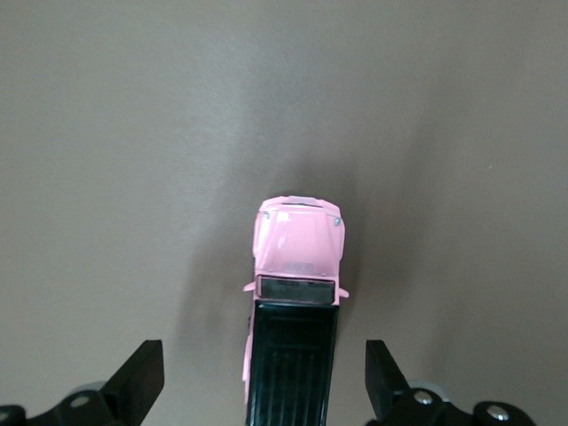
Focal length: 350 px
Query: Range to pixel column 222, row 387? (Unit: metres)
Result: Pixel column 222, row 387 is at a depth of 0.227 m.
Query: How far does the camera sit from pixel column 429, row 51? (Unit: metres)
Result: The distance from the camera to pixel column 429, row 51 is 0.207 m.
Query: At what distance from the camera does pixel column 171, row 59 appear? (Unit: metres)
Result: Pixel column 171, row 59 appears at a camera distance of 0.202 m.
